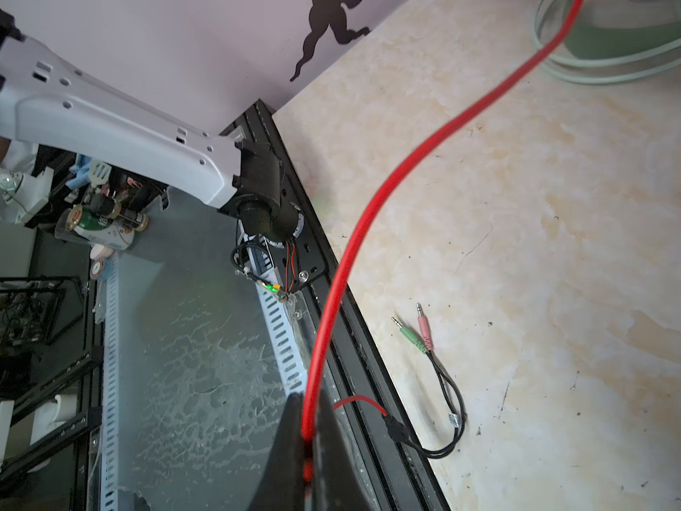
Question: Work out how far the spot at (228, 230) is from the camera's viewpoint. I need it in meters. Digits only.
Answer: 0.503

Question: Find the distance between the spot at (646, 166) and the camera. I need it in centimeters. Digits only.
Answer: 31.5

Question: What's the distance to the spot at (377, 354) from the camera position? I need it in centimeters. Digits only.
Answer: 35.6

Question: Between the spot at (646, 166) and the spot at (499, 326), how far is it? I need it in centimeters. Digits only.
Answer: 20.2

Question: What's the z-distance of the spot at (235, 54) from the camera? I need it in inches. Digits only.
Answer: 20.1

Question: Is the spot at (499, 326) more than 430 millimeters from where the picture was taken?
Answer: No

